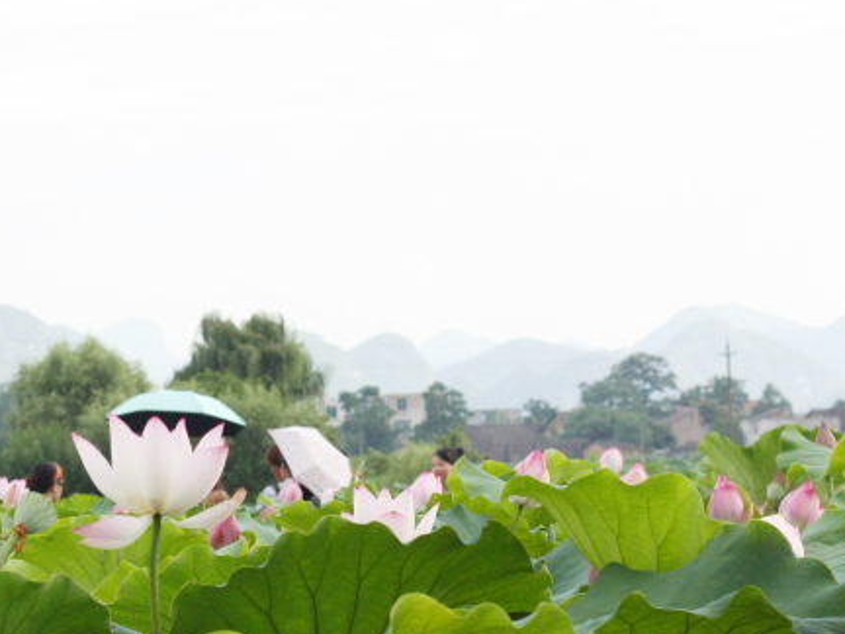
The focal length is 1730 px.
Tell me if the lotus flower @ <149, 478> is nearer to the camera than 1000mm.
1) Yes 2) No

2)

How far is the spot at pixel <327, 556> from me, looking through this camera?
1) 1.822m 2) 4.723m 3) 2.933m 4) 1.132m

1)

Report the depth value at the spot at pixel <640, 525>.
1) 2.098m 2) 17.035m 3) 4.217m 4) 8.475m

1)

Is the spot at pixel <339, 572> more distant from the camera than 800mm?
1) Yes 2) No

1)

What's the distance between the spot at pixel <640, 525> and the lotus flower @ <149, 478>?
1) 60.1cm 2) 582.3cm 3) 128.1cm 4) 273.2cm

1)

